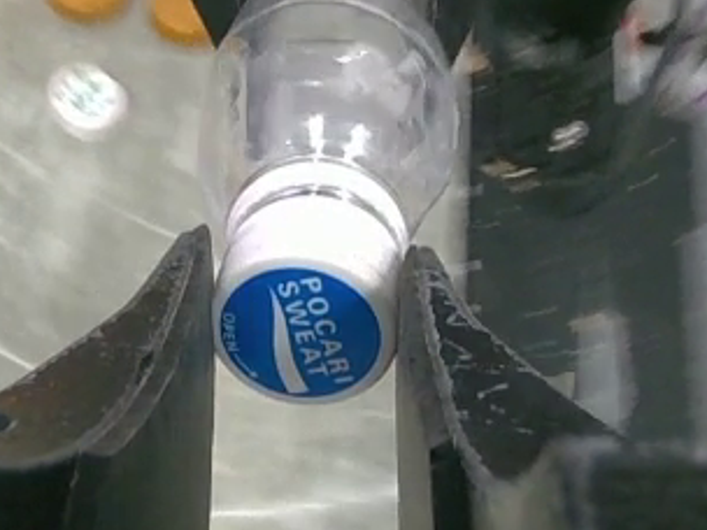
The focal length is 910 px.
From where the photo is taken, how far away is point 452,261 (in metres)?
0.421

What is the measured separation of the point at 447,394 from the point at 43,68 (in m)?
0.377

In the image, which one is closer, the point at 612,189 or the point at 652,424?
the point at 652,424

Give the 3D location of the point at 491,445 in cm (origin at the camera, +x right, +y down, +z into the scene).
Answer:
(1.1, 1.4, 7.4)

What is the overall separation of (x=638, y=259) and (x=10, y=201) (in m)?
0.288

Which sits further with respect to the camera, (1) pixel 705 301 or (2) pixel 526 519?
(1) pixel 705 301

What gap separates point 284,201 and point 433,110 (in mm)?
51

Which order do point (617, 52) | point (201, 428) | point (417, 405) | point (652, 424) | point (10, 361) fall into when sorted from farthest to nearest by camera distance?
point (617, 52), point (652, 424), point (10, 361), point (201, 428), point (417, 405)

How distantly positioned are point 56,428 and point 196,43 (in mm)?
381

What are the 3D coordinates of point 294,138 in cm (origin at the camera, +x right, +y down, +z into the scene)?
(-1.1, -2.3, 16.2)

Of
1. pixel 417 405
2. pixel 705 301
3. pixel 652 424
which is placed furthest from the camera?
pixel 705 301

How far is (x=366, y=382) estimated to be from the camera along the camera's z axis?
14.3 centimetres

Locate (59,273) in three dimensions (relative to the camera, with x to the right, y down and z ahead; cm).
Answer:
(-12.3, 0.3, 38.4)

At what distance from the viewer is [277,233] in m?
0.138

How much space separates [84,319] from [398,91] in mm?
244

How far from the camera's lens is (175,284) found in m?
0.120

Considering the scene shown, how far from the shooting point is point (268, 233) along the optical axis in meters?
0.139

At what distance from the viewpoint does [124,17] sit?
434 millimetres

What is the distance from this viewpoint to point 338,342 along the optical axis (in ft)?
0.457

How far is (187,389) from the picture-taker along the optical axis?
0.304 feet

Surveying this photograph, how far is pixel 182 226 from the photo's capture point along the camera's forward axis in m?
0.402

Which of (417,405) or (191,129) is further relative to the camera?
(191,129)
